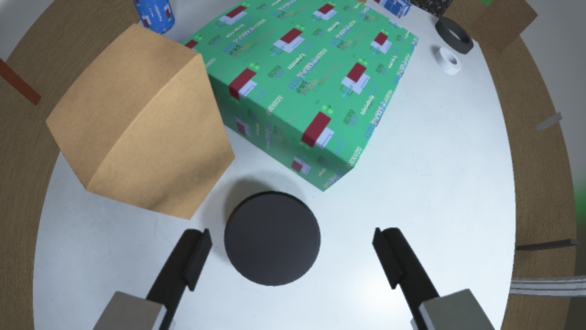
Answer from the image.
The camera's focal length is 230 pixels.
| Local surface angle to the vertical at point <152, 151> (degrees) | 0 |
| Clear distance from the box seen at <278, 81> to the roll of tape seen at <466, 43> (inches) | 9.9 |
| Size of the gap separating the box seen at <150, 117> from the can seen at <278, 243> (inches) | 1.4 |
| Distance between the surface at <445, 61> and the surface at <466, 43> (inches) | 5.7 |
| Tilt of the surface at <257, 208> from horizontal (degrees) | 0 |
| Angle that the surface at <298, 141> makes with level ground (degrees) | 90 |
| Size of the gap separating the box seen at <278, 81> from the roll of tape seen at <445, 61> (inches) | 5.8 |
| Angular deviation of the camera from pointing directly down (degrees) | 19 |
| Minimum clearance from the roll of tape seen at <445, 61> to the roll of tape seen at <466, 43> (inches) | 2.3 |
